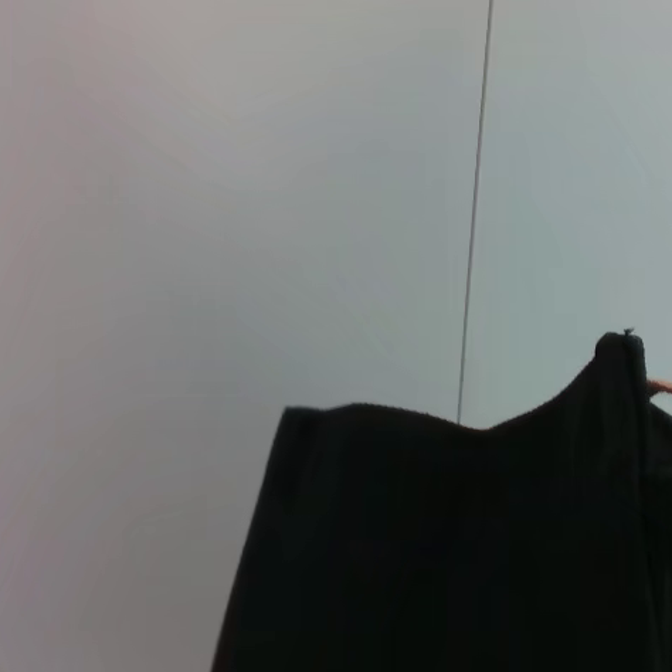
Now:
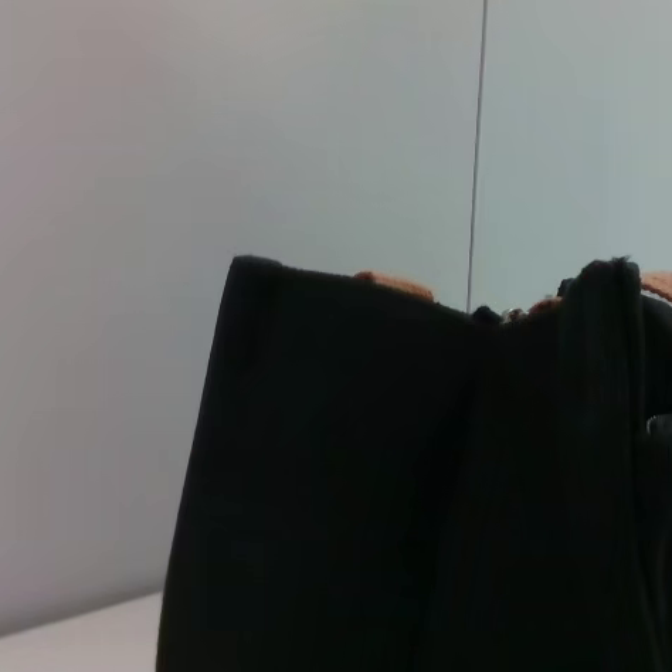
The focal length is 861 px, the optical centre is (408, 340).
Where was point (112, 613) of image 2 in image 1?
out of view
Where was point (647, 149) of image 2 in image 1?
[636, 276]
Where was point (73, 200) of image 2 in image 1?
[40, 329]
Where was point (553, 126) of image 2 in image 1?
[546, 253]
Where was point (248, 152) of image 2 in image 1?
[235, 277]
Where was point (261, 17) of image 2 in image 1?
[258, 139]
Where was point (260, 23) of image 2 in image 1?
[256, 145]
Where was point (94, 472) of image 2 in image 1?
[38, 634]
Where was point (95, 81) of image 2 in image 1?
[75, 202]
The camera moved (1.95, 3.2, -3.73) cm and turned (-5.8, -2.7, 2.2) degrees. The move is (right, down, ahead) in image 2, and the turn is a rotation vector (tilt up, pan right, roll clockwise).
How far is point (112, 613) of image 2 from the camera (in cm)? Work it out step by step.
Same point in image 1: out of view, so can't triangulate
Depth ≈ 48.1 cm
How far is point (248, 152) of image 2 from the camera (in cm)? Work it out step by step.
Same point in image 1: (235, 277)
Lens distortion: small
With the camera's turn undone = (235, 277) rotated by (5.8, 2.7, -2.2) degrees = (271, 195)
Shift in y = 195 − 152 = 43 px
Pixels from centre = 195 − 340 = -145 px
Depth = (focal length × move down − pixels from centre × move ahead) ÷ shift = (861 × 3.2 − (-145) × (-3.73)) ÷ 43 = (2755.2 − 540.85) ÷ 43 = 2214.35 ÷ 43 = 51.5 cm
